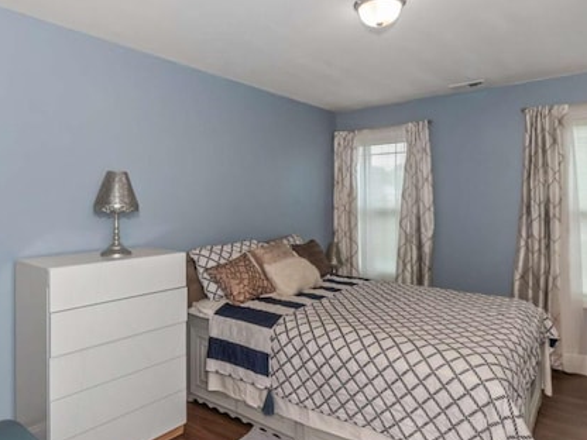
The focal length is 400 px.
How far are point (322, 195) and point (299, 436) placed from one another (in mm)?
2725

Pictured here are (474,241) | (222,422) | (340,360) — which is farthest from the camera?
(474,241)

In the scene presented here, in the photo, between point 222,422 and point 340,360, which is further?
point 222,422

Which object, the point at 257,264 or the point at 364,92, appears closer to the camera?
the point at 257,264

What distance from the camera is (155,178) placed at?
9.35ft

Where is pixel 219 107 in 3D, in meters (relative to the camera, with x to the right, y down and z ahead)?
(-0.62, -0.95, 3.29)

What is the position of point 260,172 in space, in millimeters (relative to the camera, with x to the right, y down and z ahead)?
(-315, -456, 3749)

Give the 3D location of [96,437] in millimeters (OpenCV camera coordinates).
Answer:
(-1001, 1101, 2080)

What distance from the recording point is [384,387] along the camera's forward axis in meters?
1.97

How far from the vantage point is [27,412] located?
6.94 feet

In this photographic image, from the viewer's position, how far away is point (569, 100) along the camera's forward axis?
3.26 meters

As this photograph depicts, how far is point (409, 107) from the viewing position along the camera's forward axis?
4.16m

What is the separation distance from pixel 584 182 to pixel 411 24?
2119mm

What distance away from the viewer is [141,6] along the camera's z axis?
203cm

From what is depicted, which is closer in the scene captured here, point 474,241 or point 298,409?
point 298,409

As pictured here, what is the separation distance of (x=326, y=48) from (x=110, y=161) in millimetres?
1625

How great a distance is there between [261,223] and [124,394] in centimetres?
194

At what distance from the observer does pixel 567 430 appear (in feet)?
8.31

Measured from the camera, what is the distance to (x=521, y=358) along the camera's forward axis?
2068mm

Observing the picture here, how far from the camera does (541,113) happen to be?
3357 mm

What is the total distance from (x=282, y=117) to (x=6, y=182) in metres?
2.48

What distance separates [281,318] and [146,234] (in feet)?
3.71

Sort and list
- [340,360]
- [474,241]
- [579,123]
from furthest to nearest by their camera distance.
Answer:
1. [474,241]
2. [579,123]
3. [340,360]
